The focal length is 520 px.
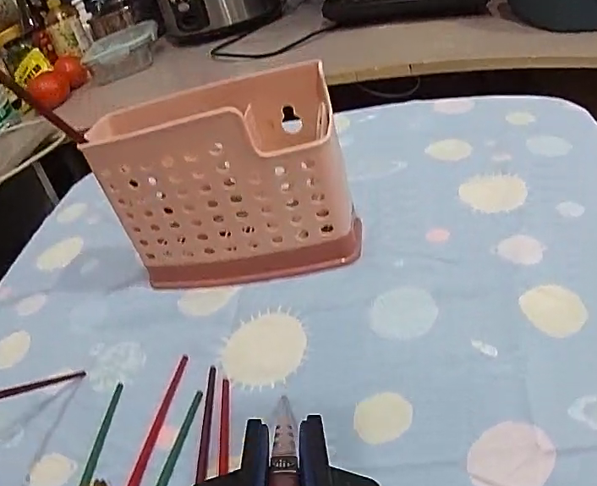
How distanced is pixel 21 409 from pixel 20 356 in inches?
2.69

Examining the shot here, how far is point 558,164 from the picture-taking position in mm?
453

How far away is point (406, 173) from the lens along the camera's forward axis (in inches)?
19.48

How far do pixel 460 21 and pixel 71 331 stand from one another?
72.9 centimetres

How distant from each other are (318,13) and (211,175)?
0.752 metres

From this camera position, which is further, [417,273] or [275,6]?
[275,6]

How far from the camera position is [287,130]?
411mm

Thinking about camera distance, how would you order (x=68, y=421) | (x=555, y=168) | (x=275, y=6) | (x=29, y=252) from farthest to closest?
(x=275, y=6) → (x=29, y=252) → (x=555, y=168) → (x=68, y=421)

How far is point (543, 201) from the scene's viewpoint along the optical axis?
1.355 feet

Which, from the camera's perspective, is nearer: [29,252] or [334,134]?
[334,134]

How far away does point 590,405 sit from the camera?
257mm

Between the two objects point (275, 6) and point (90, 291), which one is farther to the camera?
point (275, 6)

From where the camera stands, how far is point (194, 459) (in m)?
0.300

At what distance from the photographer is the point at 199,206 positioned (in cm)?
38.5

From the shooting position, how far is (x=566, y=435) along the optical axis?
0.247m

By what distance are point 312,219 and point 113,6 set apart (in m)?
1.019

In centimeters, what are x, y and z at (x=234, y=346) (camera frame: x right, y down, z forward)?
(-4.6, 7.4, 36.8)

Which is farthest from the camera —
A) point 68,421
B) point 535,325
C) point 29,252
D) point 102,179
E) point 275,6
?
point 275,6

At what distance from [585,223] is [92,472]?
1.356 feet

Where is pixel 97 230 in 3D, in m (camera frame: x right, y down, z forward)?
(-0.230, -0.018, 0.572)

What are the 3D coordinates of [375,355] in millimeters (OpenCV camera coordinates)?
(50, 71, 329)

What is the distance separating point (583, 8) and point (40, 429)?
84.3 centimetres

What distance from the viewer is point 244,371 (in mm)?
348
